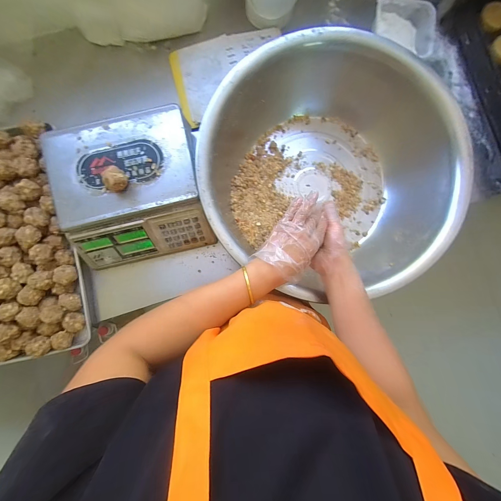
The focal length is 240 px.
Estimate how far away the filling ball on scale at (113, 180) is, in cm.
50.4
